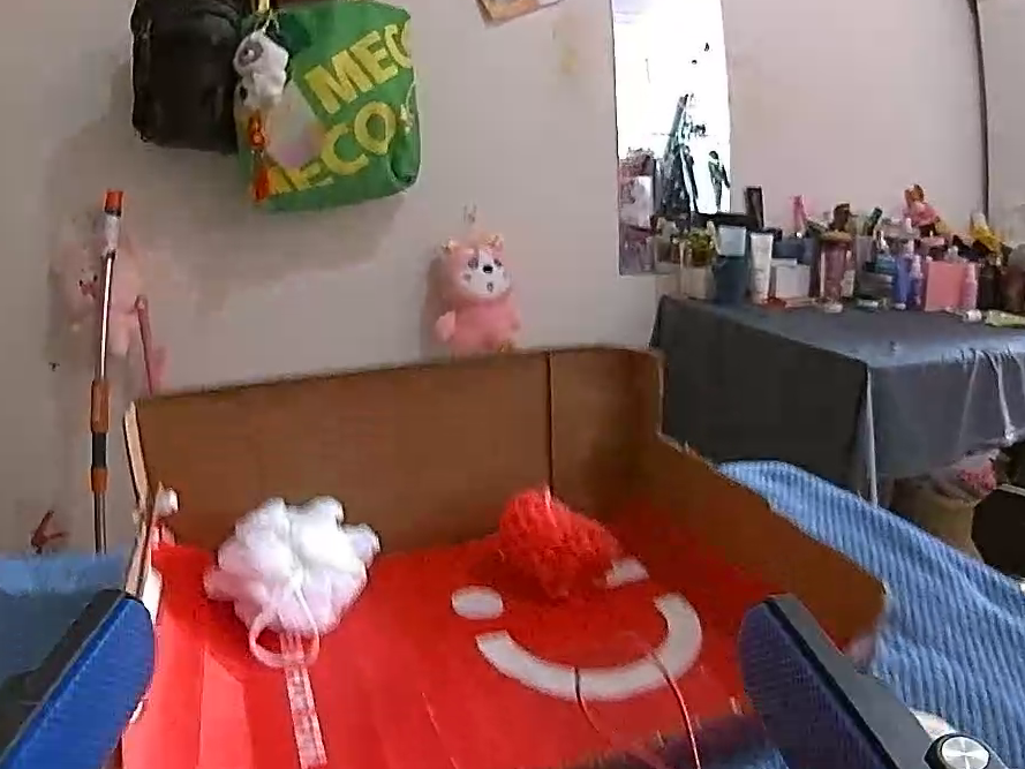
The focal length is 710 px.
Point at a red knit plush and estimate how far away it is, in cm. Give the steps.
Location: (554, 547)
Endpoints: (506, 505), (599, 580)
Span in the image = √((599 - 506)² + (580 - 505)²) = 119 px
Real span ≈ 7.6 cm
Depth = focal length · real span / span in the image = 710 · 7.6 / 119 = 45.3 cm
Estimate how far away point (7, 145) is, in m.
1.17
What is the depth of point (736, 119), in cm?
146.8
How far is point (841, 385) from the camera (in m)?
0.95
